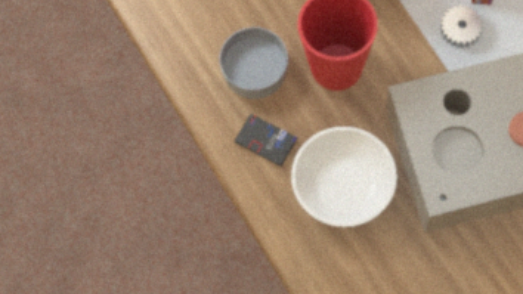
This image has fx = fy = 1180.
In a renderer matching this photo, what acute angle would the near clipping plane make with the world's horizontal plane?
20 degrees.
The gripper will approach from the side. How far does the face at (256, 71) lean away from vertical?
90 degrees.
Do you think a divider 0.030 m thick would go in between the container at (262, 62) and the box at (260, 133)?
No.
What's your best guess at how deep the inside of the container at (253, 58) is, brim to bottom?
0.020 m.
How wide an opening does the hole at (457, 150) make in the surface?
0.047 m.
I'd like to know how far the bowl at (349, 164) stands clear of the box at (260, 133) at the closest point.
0.020 m.
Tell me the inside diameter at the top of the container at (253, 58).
0.064 m.
